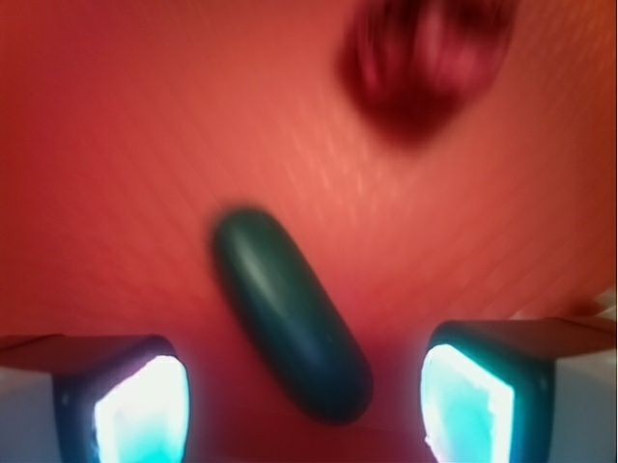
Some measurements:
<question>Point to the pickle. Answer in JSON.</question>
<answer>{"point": [291, 313]}</answer>
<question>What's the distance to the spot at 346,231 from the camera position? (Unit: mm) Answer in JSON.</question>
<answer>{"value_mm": 112}</answer>
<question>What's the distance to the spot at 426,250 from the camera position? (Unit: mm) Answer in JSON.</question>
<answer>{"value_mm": 111}</answer>
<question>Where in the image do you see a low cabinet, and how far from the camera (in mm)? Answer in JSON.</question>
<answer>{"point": null, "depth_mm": null}</answer>
